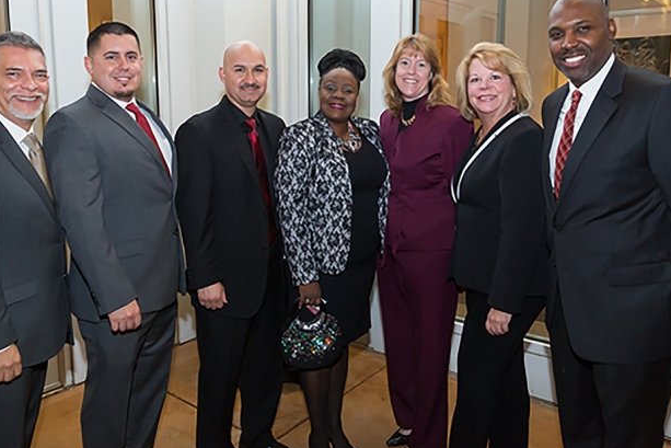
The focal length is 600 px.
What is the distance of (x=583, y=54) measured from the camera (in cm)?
186

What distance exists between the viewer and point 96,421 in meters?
2.17

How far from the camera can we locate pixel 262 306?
8.40 feet

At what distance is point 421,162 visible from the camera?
2.49 meters

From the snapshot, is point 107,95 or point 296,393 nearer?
point 107,95

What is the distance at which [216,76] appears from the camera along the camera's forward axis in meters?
3.79

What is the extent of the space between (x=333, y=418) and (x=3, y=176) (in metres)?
1.69

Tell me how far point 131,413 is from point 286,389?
1255mm

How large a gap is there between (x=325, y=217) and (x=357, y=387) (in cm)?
148

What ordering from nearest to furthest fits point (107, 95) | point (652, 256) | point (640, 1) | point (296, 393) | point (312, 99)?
1. point (652, 256)
2. point (107, 95)
3. point (640, 1)
4. point (296, 393)
5. point (312, 99)

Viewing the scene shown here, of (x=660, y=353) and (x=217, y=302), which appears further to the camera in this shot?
(x=217, y=302)

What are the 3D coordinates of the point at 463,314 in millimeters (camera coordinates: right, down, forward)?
(762, 540, 3615)

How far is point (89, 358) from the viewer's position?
2.18m

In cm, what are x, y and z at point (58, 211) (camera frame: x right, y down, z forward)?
(-91, -4, 196)

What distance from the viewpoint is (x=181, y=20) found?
377 cm

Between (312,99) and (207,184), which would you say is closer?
(207,184)

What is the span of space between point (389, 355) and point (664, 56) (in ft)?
6.32

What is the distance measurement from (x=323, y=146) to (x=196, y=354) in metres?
2.08

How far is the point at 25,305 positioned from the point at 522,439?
1.88 meters

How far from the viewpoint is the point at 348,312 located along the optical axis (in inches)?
98.9

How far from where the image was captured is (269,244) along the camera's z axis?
97.9 inches

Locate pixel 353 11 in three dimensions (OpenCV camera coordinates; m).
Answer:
(0.11, -1.37, 3.86)

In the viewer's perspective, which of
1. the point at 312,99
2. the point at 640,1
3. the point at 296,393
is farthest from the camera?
the point at 312,99
